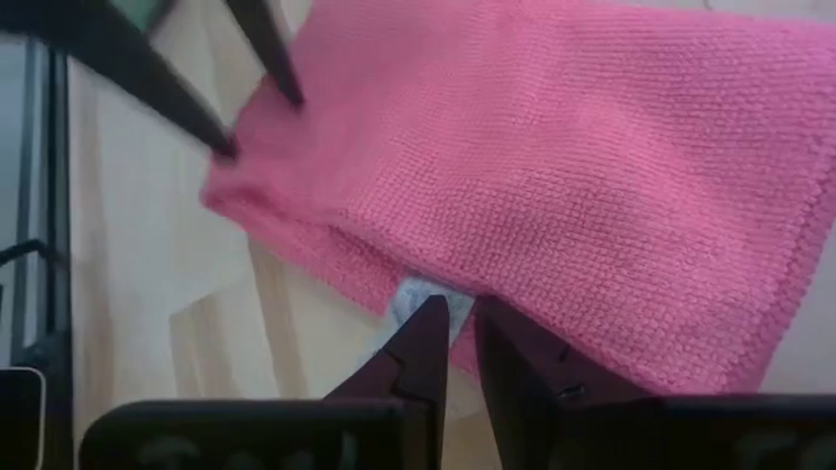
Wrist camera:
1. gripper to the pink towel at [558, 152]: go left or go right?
Right, no doubt.
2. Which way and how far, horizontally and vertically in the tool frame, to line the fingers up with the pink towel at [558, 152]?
Move the gripper 0.023 m to the right and 0.039 m up.
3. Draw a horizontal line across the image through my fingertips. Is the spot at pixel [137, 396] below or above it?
In the image, the spot at pixel [137, 396] is below the fingertips.
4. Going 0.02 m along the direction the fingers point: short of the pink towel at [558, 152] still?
no
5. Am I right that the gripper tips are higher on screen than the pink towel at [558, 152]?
No.
